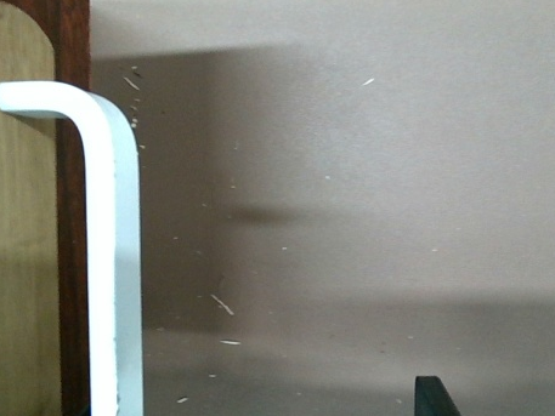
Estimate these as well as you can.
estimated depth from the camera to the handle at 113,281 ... 11.4cm
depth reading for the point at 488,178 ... 23.7cm
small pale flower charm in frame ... no
